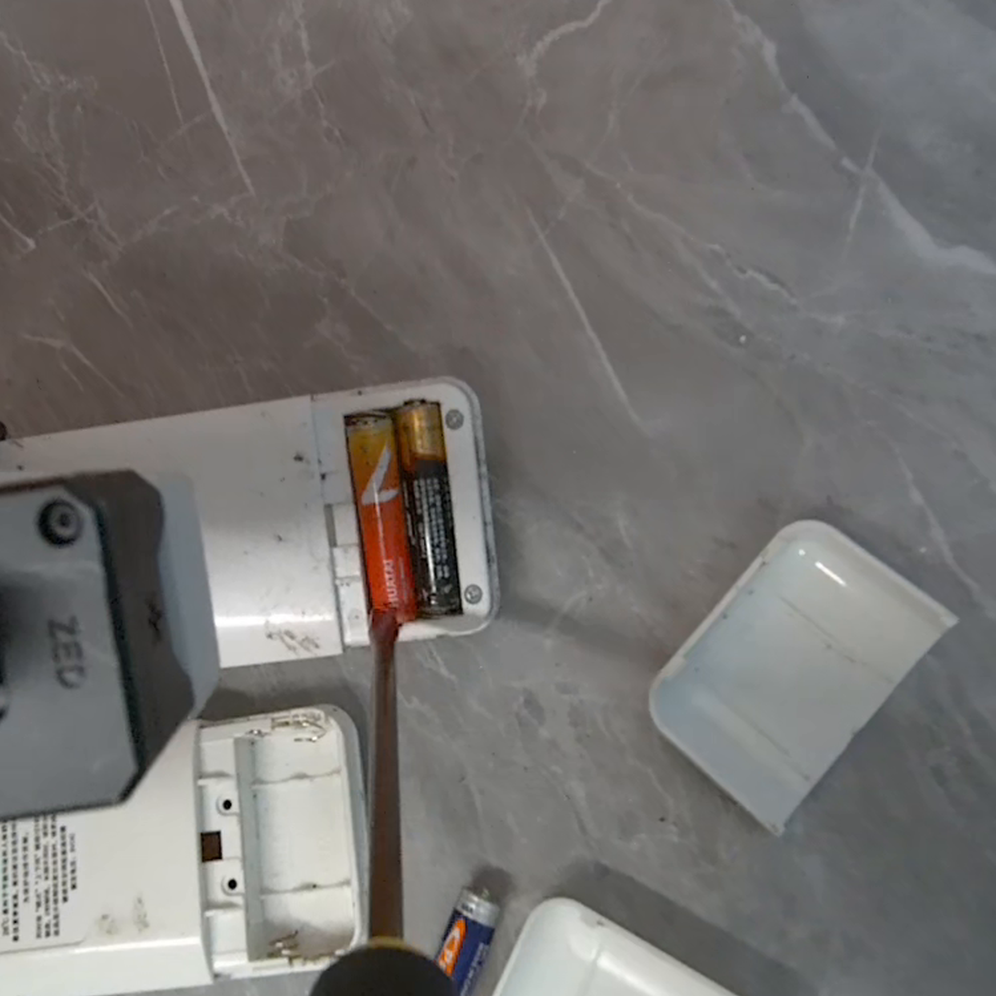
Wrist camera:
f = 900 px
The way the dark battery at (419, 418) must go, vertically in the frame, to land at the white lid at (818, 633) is down.
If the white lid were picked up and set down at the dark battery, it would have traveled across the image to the left.
